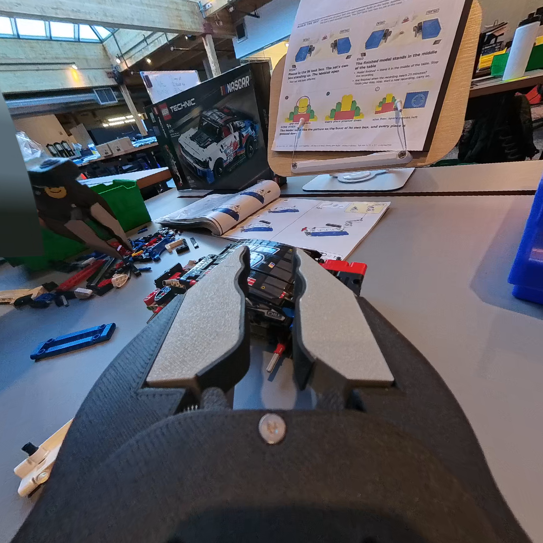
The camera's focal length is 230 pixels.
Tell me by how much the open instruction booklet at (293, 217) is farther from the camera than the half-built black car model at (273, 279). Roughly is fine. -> About 24 cm.
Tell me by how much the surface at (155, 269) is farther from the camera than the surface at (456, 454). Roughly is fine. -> About 34 cm.
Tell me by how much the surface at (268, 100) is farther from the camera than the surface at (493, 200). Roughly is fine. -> About 18 cm.
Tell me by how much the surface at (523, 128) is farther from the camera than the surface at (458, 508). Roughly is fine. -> About 134 cm.
